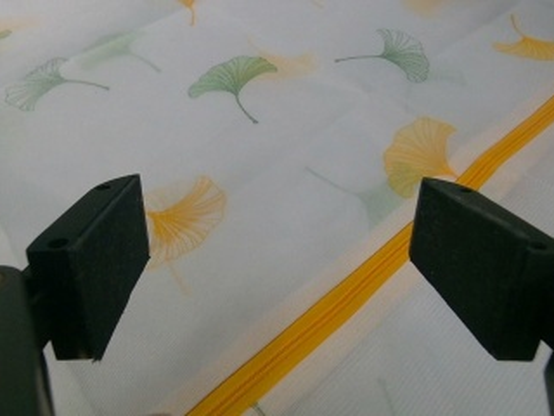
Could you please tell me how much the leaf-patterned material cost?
I can't tell from the photo how much it cost.

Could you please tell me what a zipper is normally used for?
A zipper is normally used to open and close something, such as a bag or a cover.

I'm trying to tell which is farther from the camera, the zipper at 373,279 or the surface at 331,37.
surface at 331,37

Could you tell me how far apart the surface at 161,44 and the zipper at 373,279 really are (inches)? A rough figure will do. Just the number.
8

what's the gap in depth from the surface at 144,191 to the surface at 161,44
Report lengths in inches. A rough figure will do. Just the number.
3

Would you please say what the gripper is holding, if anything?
It doesn't appear to be holding anything.

